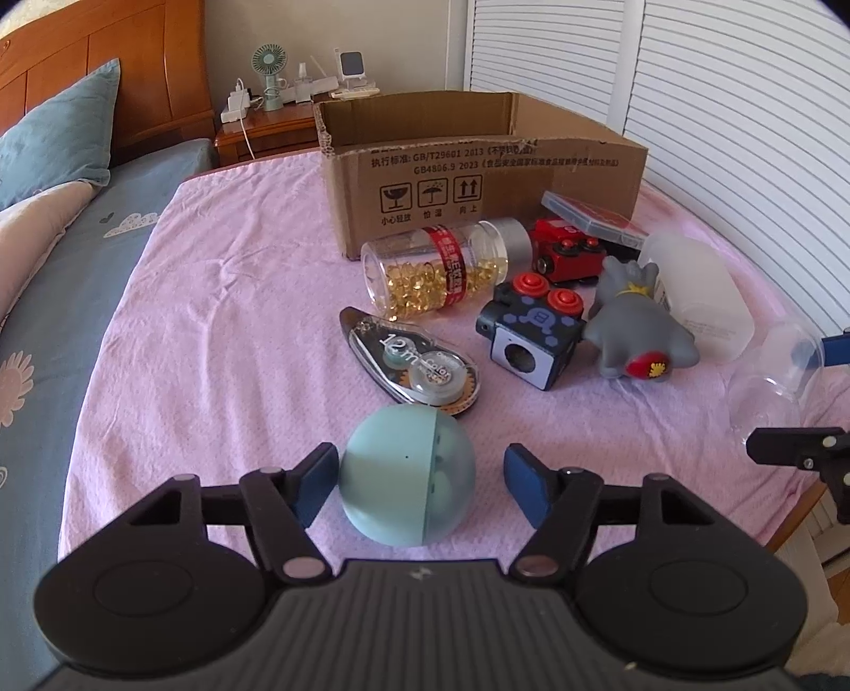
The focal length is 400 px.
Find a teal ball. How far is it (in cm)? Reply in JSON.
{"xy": [408, 474], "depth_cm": 12.6}
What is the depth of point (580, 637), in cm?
4.2
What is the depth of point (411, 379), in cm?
18.0
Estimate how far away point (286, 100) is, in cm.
93.3
